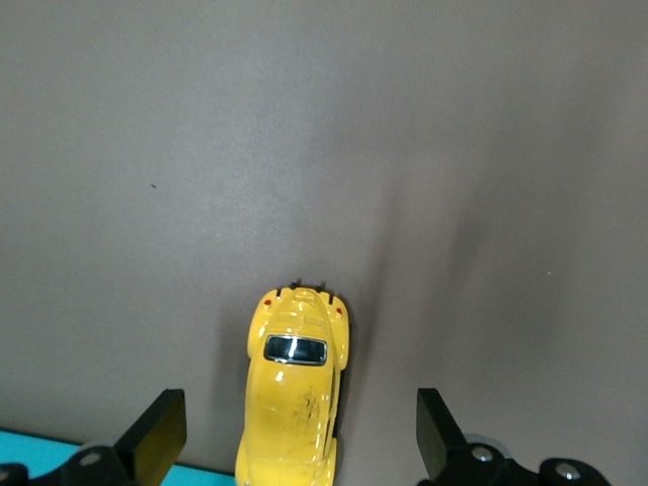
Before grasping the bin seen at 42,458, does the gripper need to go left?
yes
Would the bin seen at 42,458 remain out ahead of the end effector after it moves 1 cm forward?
yes
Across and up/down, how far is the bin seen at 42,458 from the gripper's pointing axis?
Move 130 mm to the left and 44 mm down.
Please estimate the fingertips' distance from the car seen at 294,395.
Close to 5 mm.
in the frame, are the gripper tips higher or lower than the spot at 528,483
In the frame, the gripper tips appear higher than the spot at 528,483.
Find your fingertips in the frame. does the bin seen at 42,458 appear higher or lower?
In the frame, the bin seen at 42,458 appears lower than the fingertips.
